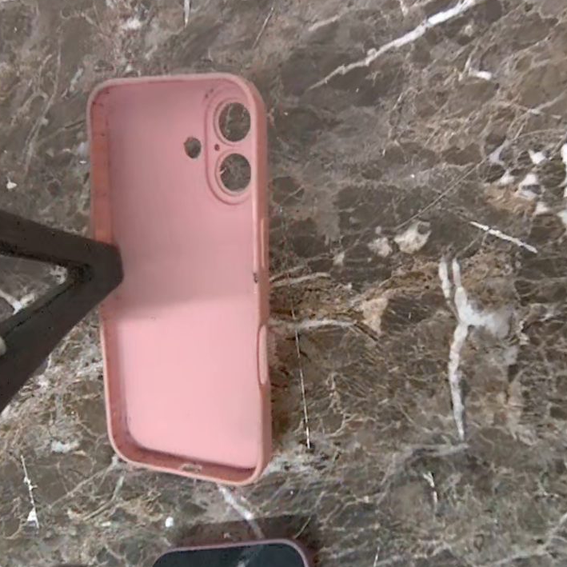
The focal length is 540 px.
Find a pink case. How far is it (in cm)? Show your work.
Position in the image: (183, 317)
Endpoints: (175, 76), (187, 474)
Size in the image = √((187 - 175)² + (474 - 76)²) = 398 px
Actual size ≈ 15.2 cm
Distance from the camera = focal length · actual size / size in the image = 540 · 15.2 / 398 = 20.6 cm
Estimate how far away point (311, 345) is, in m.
0.241
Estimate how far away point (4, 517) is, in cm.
25.9
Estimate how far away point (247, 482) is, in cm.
22.1
